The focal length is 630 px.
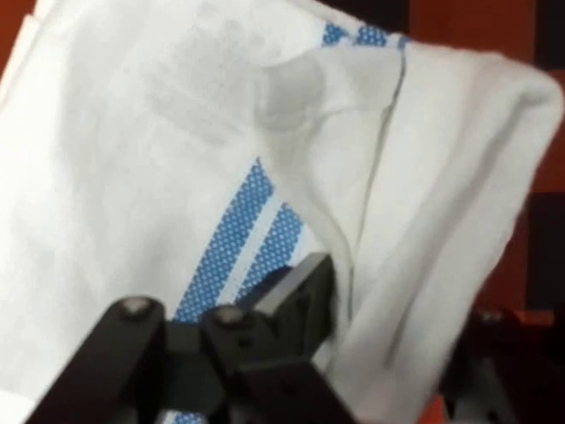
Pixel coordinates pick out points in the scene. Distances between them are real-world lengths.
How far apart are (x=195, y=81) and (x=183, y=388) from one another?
0.336 ft

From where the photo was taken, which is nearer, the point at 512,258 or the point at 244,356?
the point at 244,356

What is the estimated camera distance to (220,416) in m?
0.121

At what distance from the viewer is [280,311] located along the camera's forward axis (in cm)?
13.4

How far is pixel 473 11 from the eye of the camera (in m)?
0.218

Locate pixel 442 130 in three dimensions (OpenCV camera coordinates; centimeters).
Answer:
(3.9, -2.0, 16.0)

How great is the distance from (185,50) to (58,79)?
0.040m

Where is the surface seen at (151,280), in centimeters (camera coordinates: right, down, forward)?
(-4.2, 2.2, 19.7)

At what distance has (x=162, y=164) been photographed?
195 mm

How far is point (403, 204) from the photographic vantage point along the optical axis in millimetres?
158

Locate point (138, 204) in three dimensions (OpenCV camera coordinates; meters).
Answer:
(-0.046, -0.002, 0.196)

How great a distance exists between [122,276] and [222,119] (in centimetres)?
5.9

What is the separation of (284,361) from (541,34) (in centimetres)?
16.6

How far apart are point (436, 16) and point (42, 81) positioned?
13.2 cm

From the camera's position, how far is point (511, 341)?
12.0 centimetres

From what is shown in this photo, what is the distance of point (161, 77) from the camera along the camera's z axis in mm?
193

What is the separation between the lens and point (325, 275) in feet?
0.522

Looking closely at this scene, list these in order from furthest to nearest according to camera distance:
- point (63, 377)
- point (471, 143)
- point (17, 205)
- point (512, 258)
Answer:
point (512, 258) > point (17, 205) > point (471, 143) > point (63, 377)

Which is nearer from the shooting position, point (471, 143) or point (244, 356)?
point (244, 356)

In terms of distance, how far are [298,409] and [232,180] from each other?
0.112 metres

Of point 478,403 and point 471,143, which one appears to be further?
point 471,143

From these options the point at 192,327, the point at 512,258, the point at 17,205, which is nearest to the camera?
the point at 192,327

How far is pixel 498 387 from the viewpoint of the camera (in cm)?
10.2
